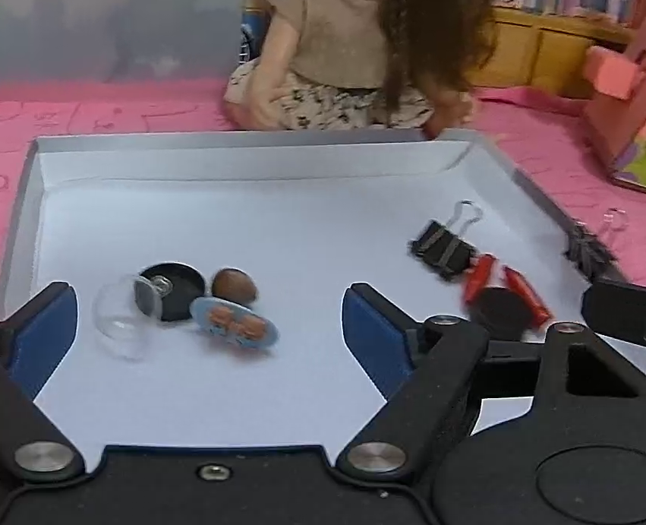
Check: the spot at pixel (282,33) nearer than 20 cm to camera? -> No
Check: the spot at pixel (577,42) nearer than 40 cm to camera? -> No
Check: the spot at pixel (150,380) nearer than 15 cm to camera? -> No
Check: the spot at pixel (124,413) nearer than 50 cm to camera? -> Yes
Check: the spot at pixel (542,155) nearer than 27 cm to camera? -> No
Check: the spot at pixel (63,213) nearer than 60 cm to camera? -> Yes
